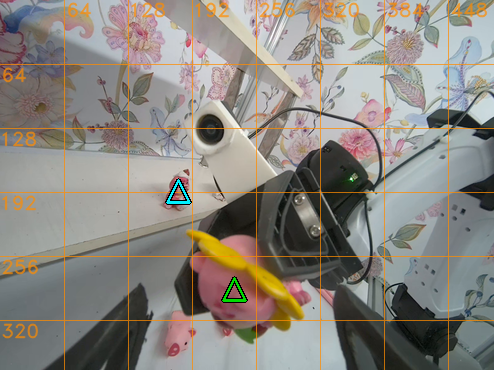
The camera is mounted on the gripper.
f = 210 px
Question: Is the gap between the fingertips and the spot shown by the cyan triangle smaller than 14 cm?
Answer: nope

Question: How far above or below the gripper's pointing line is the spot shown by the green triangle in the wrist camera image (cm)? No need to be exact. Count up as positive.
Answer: 2

